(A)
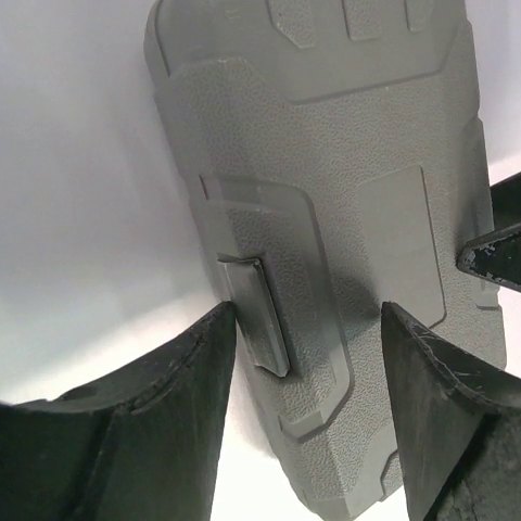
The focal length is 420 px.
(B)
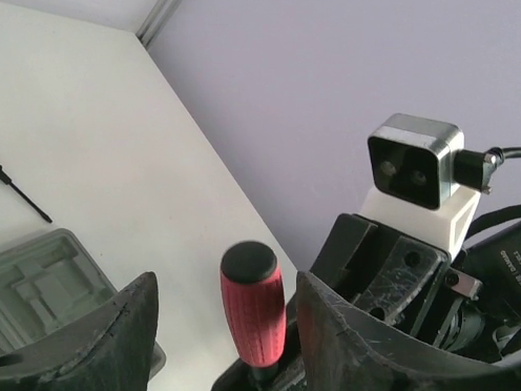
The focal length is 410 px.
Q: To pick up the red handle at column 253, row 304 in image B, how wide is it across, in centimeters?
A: 2.1
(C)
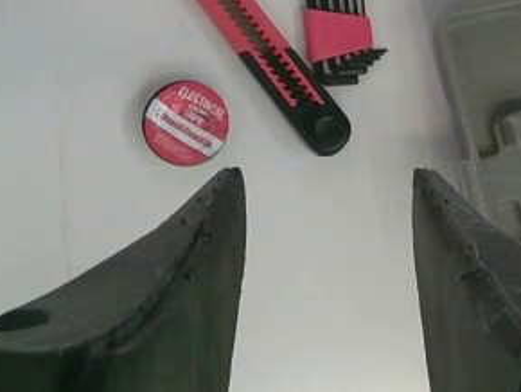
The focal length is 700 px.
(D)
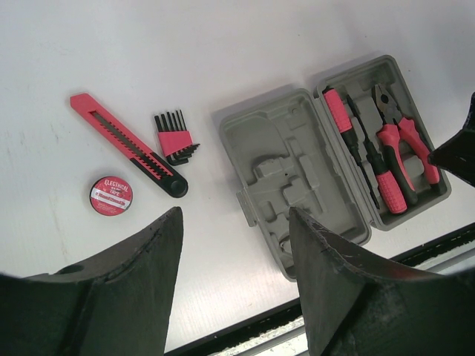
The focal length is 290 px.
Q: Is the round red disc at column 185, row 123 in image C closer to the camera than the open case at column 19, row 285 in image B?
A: yes
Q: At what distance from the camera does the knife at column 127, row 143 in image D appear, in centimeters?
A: 31.2
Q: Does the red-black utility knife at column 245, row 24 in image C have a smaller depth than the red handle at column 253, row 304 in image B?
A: no
